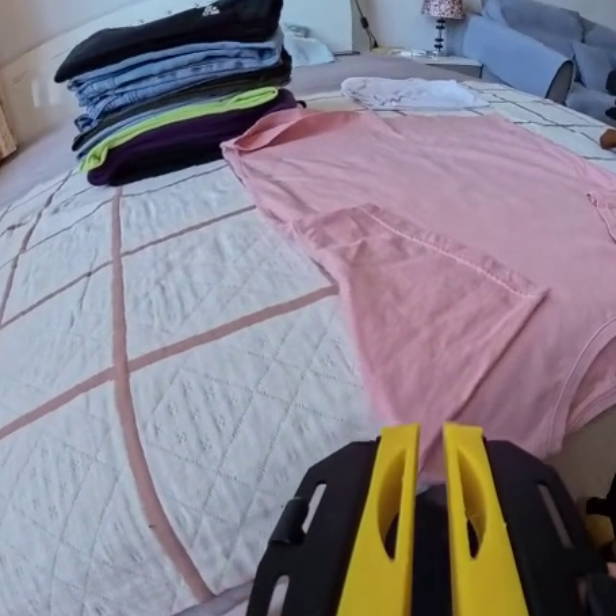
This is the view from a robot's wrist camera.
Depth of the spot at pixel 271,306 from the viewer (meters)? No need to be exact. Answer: ~0.32 meters
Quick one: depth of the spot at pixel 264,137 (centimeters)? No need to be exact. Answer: ~65 centimeters
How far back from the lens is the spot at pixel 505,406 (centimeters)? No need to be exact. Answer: ~27 centimeters
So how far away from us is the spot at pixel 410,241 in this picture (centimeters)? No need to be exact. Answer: ~36 centimeters
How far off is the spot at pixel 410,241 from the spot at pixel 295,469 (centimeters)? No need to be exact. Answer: ~23 centimeters
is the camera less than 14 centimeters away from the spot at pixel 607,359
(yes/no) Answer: no
